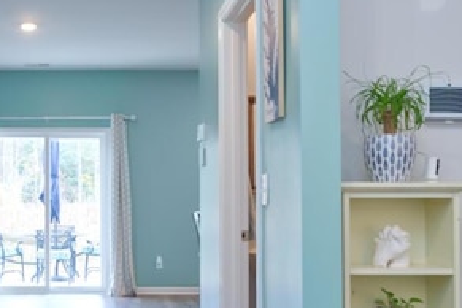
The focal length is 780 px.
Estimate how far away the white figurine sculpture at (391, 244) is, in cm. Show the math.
Endpoints: (391, 225), (391, 267)
Real size: about 13.8 cm
Apparent size = 267 - 225 = 42 px
Distance = focal length * real size / apparent size = 780 * 13.8 / 42 = 256.3 cm
